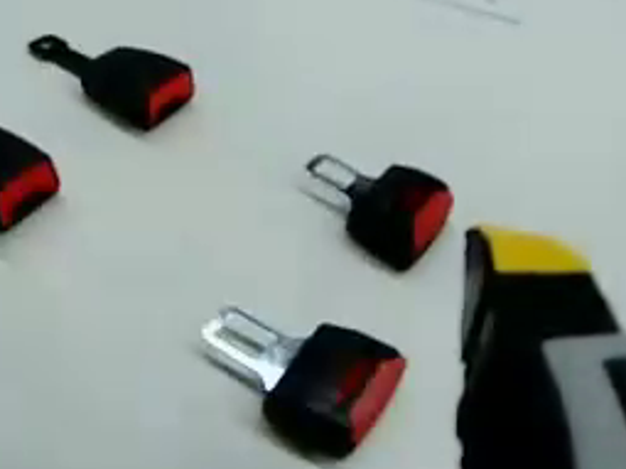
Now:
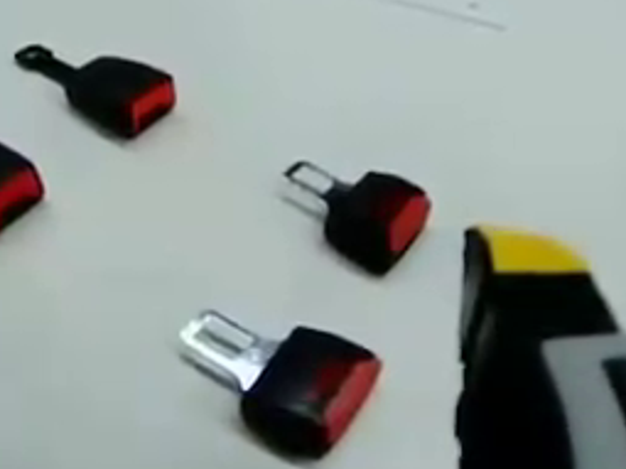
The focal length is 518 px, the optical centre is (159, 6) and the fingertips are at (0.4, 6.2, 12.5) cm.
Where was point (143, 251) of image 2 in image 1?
[161, 246]
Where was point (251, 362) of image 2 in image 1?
[274, 361]
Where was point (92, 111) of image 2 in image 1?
[108, 102]
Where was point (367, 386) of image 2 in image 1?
[391, 385]
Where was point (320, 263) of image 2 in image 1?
[342, 259]
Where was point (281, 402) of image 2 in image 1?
[305, 401]
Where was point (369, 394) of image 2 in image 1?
[394, 393]
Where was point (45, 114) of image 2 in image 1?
[60, 105]
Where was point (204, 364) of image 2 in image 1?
[226, 363]
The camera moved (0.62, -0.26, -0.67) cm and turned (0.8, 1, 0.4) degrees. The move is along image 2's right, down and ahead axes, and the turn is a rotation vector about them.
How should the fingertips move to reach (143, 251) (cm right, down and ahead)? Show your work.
Match in image 1: (161, 246)
Lens distortion: too large to triangulate
Estimated depth ≈ 25.8 cm
Right of the camera ≈ -0.9 cm
Down from the camera ≈ 13.3 cm
From the fingertips = (right, down, depth) − fingertips = (-0.9, 13.3, 25.8) − (0.4, 6.2, 12.5) = (-1.3, 7.1, 13.3) cm
Would the fingertips close on that exact spot? no
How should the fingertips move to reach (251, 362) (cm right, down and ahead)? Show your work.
Match in image 1: (274, 361)
Lens distortion: too large to triangulate
Estimated depth ≈ 18.7 cm
Right of the camera ≈ 4.1 cm
Down from the camera ≈ 15.8 cm
From the fingertips = (right, down, depth) − fingertips = (4.1, 15.8, 18.7) − (0.4, 6.2, 12.5) = (3.7, 9.6, 6.2) cm
Would the fingertips close on that exact spot? no
